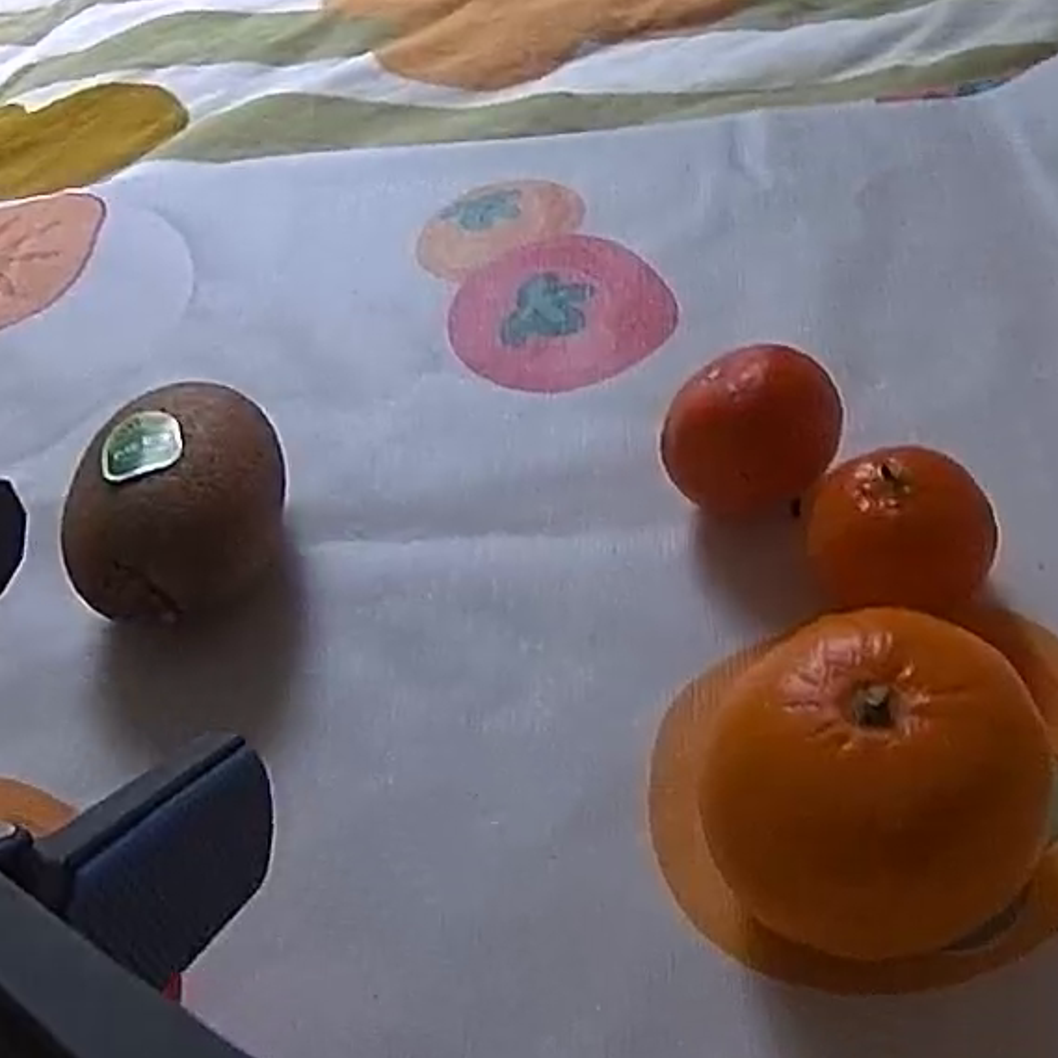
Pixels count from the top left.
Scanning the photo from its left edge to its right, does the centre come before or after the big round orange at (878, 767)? before
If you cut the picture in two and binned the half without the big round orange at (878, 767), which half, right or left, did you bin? left
